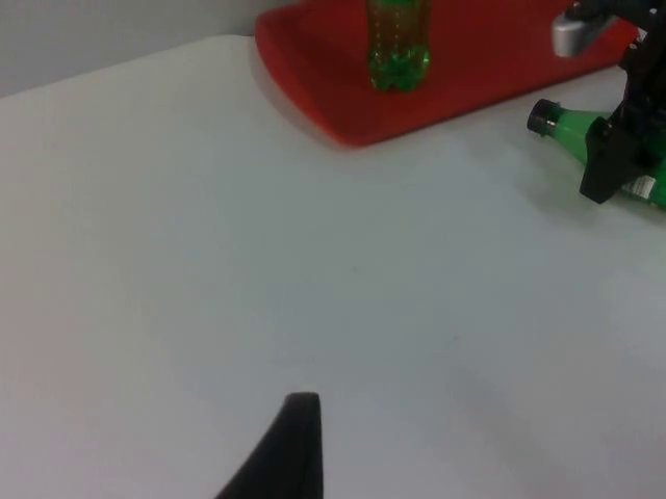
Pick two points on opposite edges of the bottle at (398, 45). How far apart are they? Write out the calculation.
Real size ≈ 5.7 cm
Edge pixels: (369, 45), (428, 45)
Apparent size = 428 - 369 = 59 px
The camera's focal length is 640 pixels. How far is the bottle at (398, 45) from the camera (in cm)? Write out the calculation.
Depth = focal length × real size / apparent size = 640 × 5.7 / 59 = 61.8 cm
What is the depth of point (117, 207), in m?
0.57
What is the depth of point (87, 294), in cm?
50.7
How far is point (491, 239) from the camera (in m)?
0.52
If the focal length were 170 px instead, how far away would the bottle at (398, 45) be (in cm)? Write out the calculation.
Depth = focal length × real size / apparent size = 170 × 5.7 / 59 = 16.4 cm
